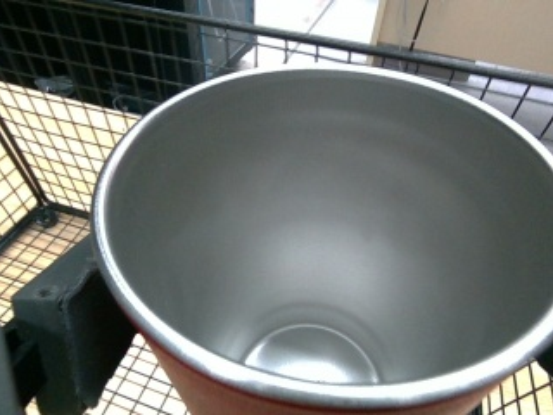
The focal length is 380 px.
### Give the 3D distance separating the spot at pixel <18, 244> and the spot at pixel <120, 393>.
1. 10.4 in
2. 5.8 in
2

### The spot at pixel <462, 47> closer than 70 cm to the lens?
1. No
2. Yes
1

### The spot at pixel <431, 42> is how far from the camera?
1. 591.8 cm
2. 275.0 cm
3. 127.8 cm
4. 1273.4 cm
3

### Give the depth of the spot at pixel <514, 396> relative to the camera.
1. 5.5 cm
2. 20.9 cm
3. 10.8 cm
2

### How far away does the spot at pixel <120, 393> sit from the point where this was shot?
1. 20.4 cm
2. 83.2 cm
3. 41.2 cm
1

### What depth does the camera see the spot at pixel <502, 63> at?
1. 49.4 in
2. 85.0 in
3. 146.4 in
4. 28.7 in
1

